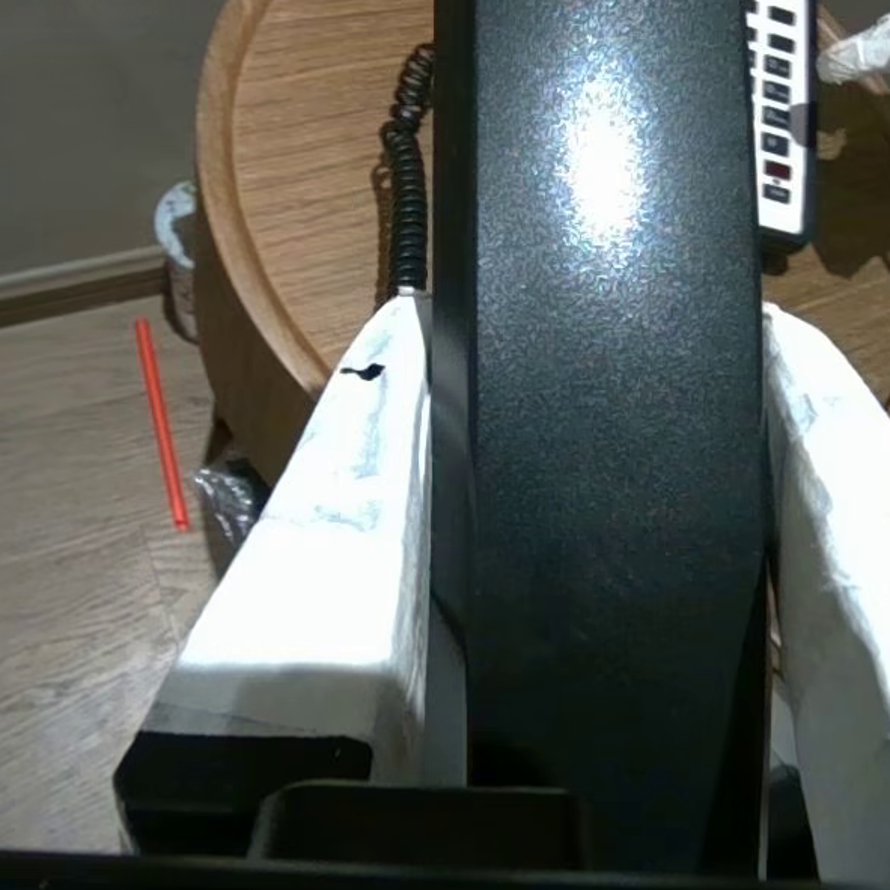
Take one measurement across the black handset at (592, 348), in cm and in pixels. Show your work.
Actual size: about 3.2 cm
Opposite edges: (434, 358), (760, 339)
Size in pixels = sqrt((760 - 434)^2 + (358 - 339)^2) = 327 px
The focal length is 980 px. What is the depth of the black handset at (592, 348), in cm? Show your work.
Depth = focal length * actual size / size in pixels = 980 * 3.2 / 327 = 9.6 cm
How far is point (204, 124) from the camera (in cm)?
44.9
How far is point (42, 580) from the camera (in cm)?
93.6
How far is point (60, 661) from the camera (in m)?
0.911
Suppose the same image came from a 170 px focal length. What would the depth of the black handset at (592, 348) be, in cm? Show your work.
Depth = focal length * actual size / size in pixels = 170 * 3.2 / 327 = 1.7 cm
